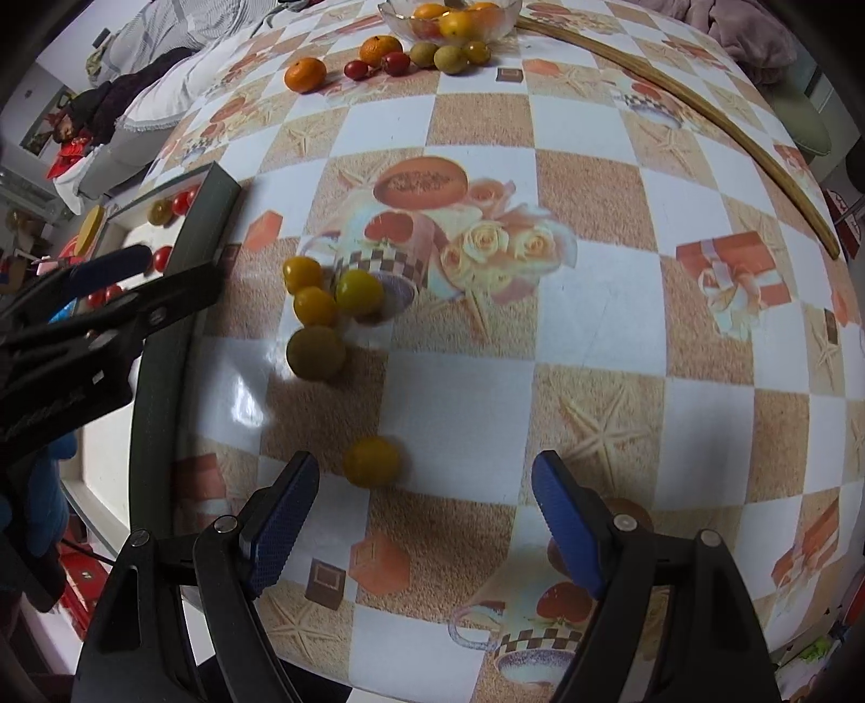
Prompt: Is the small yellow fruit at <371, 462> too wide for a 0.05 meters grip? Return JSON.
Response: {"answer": false}

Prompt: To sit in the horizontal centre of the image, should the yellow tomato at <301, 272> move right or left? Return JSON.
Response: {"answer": "right"}

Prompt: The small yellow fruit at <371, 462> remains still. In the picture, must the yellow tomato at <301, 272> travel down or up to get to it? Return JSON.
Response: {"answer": "down"}

